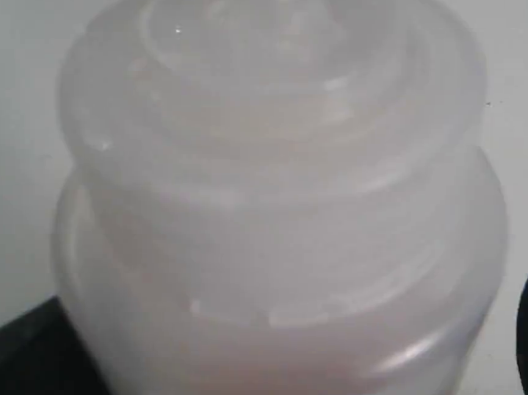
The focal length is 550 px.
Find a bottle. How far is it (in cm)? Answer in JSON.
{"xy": [281, 204], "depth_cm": 26.7}
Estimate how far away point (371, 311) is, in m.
0.239
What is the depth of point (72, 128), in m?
0.311
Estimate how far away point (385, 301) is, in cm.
24.3
